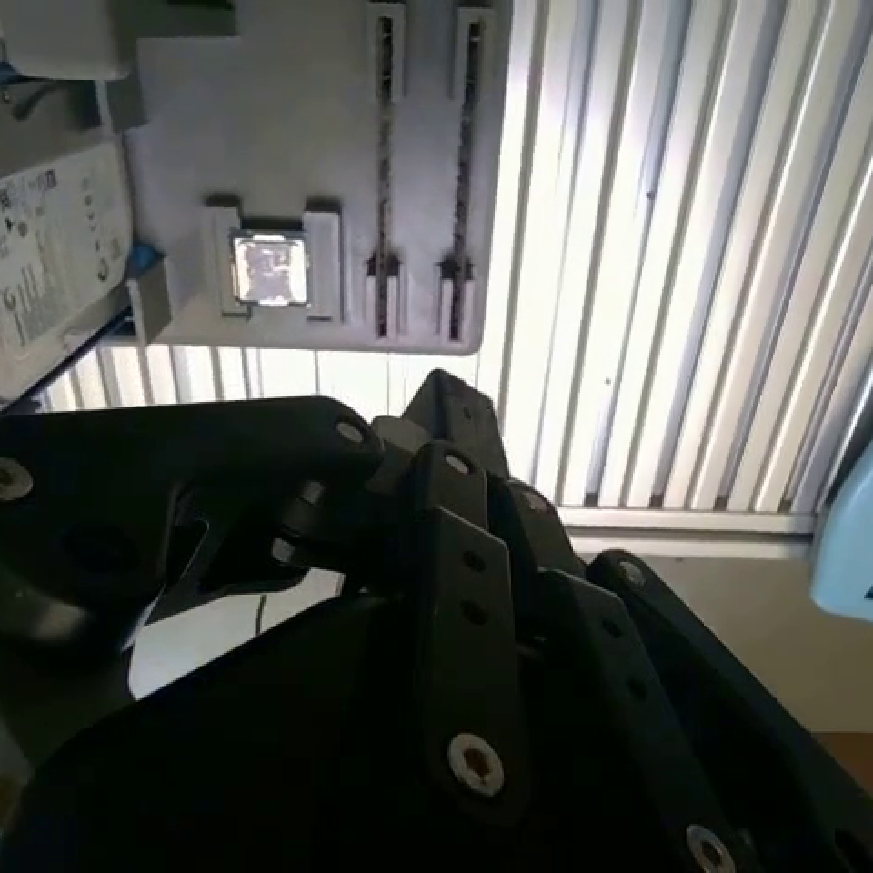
**Width across the square silver processor chip, please.
(1) 3.5 centimetres
(2) 9.1 centimetres
(3) 5.6 centimetres
(4) 2.2 centimetres**
1

**Tell me the distance from the viewpoint to the square silver processor chip.
(1) 34.0 centimetres
(2) 56.0 centimetres**
1

